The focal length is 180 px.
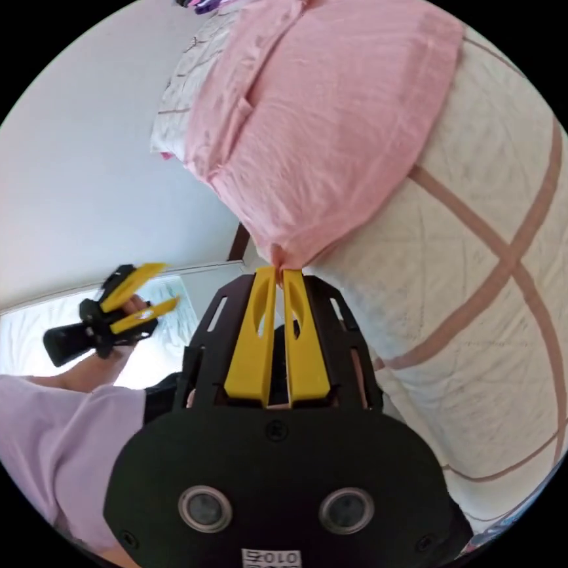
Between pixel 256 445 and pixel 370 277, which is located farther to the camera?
pixel 370 277

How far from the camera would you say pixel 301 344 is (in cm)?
7.4

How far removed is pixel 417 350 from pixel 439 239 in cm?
9.8

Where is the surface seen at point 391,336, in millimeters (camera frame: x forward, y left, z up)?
(157, -105, -50)

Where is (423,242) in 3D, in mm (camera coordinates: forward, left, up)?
(124, -114, 36)

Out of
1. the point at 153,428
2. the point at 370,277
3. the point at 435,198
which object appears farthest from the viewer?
the point at 370,277

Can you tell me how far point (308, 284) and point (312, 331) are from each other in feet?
0.11

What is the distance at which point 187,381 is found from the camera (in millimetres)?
59

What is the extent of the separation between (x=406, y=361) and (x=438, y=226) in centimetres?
12.9

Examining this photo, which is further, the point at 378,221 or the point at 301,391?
the point at 378,221

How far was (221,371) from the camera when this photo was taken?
63mm

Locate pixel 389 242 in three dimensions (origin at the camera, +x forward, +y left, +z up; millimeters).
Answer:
(145, -93, 38)

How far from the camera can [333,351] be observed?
0.233ft

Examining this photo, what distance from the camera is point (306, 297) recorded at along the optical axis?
0.10 meters

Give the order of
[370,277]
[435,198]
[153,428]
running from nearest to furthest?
[153,428] → [435,198] → [370,277]

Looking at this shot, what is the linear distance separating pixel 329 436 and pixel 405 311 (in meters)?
0.14

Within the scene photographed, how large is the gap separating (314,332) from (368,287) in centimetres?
11.3

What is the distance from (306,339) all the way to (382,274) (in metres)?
0.12

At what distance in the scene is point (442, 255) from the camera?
4.44 inches

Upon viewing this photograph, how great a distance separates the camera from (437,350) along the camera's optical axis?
0.12m

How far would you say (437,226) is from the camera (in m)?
0.11

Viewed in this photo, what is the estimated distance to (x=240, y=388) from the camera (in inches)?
2.30

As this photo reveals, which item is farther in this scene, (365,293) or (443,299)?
(365,293)
